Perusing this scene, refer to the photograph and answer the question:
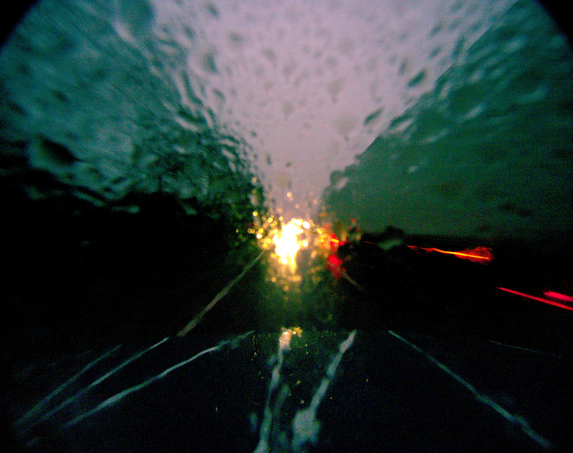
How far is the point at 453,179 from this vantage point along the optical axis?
116 inches

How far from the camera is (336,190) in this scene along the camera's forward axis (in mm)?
10245

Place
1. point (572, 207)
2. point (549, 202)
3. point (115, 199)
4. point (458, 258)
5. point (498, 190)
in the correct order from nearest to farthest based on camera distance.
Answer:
point (572, 207)
point (549, 202)
point (498, 190)
point (458, 258)
point (115, 199)

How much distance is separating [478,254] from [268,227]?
204 feet

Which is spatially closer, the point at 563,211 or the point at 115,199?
the point at 563,211

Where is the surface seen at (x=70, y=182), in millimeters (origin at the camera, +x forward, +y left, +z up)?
(7582, 8191, 1735)

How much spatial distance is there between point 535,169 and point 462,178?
835 millimetres

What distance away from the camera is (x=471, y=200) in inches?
107

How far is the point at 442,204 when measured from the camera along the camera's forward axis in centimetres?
322

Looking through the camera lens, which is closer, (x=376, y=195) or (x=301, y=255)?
(x=376, y=195)

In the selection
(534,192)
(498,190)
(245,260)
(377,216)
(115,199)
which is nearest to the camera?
(534,192)

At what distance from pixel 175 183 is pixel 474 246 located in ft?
61.3

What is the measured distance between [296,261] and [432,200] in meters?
6.87

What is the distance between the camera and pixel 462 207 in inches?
112

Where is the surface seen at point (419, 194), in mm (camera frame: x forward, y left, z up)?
(3732, -2443, 636)

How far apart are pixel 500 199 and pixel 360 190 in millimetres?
4641

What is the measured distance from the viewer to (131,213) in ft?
40.1

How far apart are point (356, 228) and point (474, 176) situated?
4.59 m

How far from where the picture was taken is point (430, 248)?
3399 millimetres

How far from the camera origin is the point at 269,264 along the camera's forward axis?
9.12 meters

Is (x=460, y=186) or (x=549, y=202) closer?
(x=549, y=202)

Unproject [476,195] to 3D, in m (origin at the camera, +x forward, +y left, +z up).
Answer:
(2.63, -2.47, 0.44)

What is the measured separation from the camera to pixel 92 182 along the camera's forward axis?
8523mm
